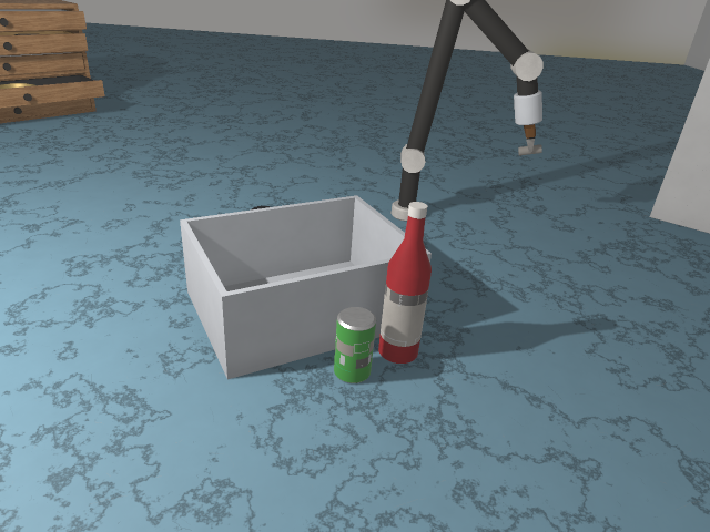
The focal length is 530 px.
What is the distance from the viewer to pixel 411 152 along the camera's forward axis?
1.427 metres

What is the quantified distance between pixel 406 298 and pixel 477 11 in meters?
0.782

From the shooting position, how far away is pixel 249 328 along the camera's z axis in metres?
0.875

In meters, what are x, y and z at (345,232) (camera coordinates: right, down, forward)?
(-0.022, -0.080, 1.240)

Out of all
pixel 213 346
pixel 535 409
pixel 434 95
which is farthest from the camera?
pixel 434 95

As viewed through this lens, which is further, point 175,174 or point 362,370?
point 175,174

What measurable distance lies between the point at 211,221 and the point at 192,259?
0.105m

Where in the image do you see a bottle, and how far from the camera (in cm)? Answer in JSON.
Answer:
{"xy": [406, 292], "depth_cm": 89.4}

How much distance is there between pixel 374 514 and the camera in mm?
700

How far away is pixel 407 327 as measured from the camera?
0.930m

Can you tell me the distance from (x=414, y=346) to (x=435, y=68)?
0.750 m

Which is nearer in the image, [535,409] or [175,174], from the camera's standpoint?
[535,409]

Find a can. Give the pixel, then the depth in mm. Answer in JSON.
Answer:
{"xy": [354, 345], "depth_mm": 870}

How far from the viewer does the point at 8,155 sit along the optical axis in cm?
176.4

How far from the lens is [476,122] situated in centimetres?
260.5

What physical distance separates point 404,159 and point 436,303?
1.542ft

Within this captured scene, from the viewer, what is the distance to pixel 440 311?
112.8 cm

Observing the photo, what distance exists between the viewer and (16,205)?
1.438 m

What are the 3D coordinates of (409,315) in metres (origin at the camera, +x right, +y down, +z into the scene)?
(0.096, 0.086, 0.917)
